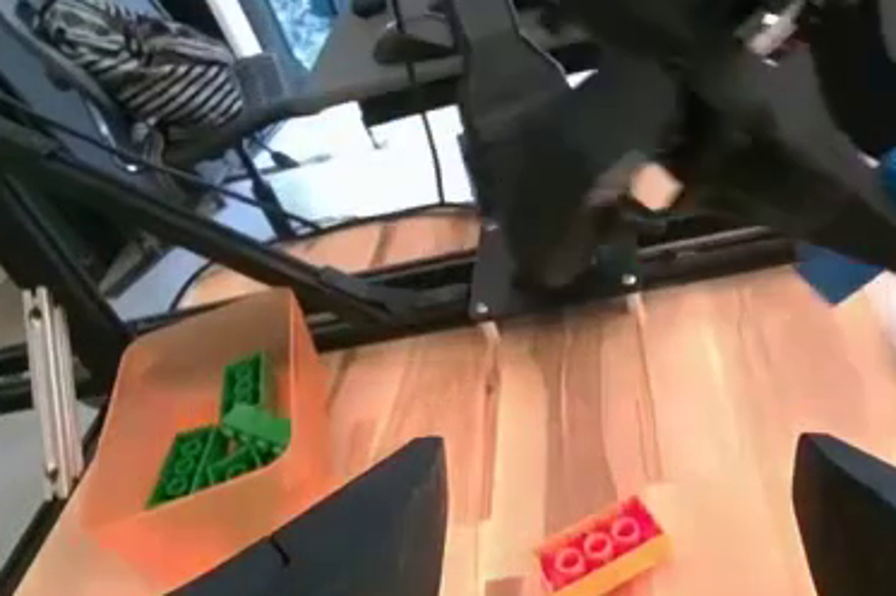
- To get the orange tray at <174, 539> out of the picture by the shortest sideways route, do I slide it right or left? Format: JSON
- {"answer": "left"}
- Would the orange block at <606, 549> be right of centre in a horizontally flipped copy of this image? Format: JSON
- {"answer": "no"}
